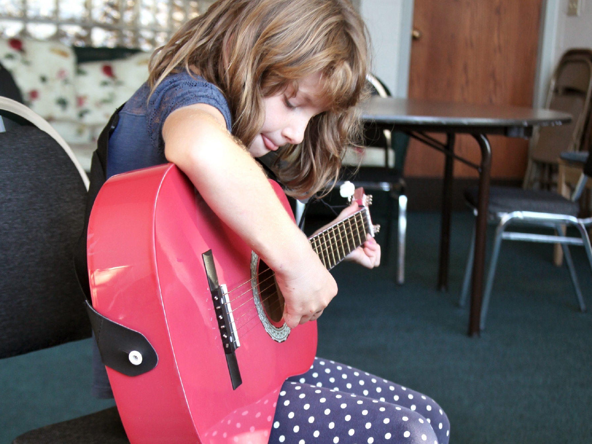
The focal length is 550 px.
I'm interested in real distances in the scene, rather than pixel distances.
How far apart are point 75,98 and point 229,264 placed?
9.73ft

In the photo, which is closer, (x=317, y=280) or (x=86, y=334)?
(x=317, y=280)

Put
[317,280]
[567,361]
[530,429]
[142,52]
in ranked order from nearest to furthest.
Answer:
[317,280] < [530,429] < [567,361] < [142,52]

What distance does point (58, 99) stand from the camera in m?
3.18

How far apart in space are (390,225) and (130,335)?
2.47 meters

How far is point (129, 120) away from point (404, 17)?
342 centimetres

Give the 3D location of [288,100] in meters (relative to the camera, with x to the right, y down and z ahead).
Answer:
(-0.01, -0.16, 0.73)

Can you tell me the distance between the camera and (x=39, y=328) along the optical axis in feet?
2.52

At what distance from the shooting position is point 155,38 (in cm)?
385

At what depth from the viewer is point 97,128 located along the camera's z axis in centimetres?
325

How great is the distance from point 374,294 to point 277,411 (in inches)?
69.0

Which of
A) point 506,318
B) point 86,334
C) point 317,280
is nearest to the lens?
point 317,280

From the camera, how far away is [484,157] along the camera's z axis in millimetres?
1833

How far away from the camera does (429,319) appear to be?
2.14 m

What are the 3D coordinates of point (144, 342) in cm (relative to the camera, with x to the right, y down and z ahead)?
(-14, 11, 52)

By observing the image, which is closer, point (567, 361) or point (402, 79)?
point (567, 361)

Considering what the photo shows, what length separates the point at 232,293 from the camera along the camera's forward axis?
2.14ft

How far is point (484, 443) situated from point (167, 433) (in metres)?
1.09

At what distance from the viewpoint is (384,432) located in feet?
2.12

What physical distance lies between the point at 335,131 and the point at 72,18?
3.34m

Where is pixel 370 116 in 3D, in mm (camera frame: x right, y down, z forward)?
(208, -295, 1535)

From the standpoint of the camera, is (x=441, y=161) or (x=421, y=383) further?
(x=441, y=161)

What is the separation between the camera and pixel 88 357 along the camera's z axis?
6.02ft
